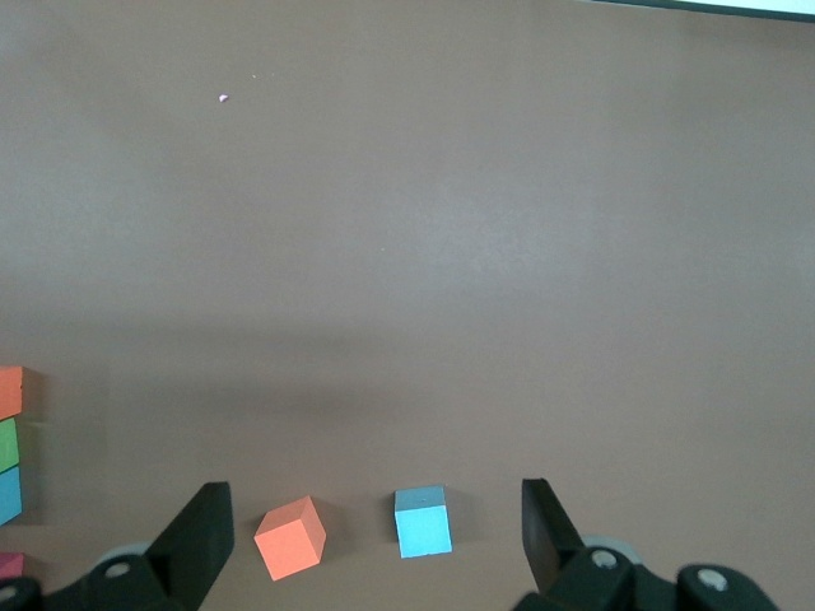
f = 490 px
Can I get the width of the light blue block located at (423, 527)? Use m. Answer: 0.062 meters
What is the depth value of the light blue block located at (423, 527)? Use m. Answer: That's 0.579 meters.
